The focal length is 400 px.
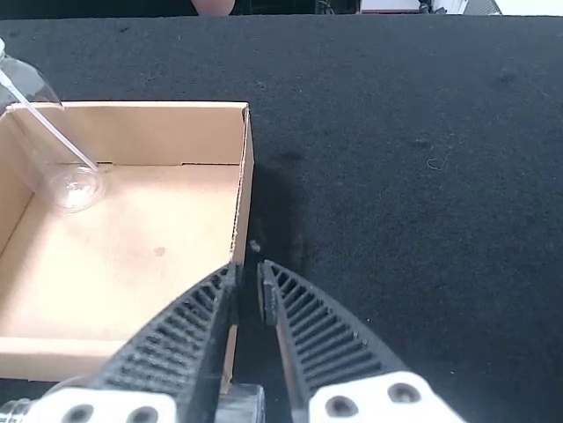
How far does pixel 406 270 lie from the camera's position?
0.711 ft

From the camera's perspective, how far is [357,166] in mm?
258

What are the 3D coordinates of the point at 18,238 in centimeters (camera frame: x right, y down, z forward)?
(-15.8, 1.8, 24.6)

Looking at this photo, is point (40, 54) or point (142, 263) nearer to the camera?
point (142, 263)

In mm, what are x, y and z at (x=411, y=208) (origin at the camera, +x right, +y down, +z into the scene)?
(81, 0, 238)

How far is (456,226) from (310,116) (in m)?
0.122

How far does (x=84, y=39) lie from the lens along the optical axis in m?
0.355

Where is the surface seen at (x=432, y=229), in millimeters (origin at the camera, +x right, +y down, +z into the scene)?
(90, 12, 230)

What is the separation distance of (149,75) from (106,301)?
0.188m

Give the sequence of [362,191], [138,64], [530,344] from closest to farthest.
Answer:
[530,344] → [362,191] → [138,64]

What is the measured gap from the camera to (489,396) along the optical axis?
0.182 metres

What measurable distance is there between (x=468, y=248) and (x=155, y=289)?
0.175 metres

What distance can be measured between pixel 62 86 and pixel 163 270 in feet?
0.643

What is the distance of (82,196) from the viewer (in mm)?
253

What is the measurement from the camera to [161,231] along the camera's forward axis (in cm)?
24.2

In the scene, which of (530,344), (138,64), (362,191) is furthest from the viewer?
(138,64)

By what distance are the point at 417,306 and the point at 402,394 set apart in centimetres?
13.3

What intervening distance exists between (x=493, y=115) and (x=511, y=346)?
15.7 cm

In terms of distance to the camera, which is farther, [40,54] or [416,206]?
[40,54]

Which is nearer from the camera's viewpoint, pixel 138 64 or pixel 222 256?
pixel 222 256

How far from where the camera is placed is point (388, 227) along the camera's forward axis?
0.761 feet

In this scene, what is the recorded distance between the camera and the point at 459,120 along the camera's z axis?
27.3cm

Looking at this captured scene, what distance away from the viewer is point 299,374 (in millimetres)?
90
